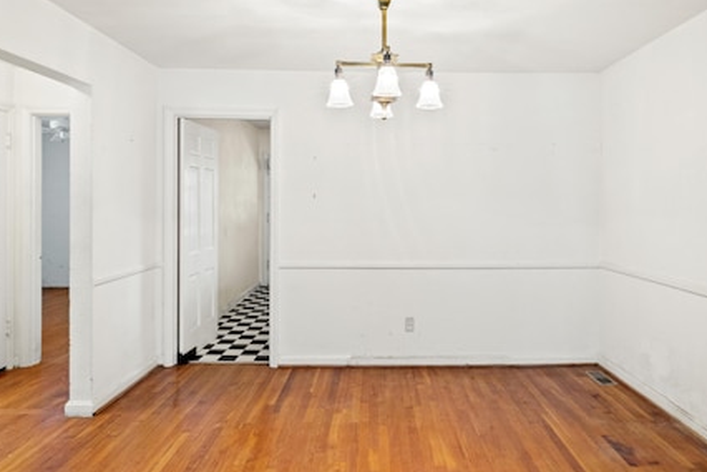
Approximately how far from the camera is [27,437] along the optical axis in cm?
311

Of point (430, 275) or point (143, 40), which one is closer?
point (143, 40)

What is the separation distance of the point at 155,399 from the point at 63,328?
266 centimetres

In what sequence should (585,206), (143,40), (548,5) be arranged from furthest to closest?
(585,206)
(143,40)
(548,5)

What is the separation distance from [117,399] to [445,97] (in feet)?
11.0

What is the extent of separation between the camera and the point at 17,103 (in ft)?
13.7

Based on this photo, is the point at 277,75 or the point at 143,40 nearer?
the point at 143,40

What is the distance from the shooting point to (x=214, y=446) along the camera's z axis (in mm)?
2933

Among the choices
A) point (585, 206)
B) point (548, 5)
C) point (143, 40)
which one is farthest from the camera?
point (585, 206)

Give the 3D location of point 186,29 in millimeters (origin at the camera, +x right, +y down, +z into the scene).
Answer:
(-1057, -1327, 3190)

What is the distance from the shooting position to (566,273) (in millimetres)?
4128

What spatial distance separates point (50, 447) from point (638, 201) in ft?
13.3

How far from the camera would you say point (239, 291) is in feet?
22.0

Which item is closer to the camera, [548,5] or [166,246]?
[548,5]

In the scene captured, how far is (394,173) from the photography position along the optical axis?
4.14 m

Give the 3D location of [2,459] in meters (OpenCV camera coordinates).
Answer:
(-1.85, 1.18, 2.87)

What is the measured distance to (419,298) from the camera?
420 cm

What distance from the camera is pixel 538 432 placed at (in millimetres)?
2975

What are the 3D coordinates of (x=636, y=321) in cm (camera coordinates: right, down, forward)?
(208, 62, 357)

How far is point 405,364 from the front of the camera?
423 cm

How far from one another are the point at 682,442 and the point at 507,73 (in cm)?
288

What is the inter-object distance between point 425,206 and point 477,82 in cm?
113

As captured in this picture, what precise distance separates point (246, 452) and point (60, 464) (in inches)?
37.4
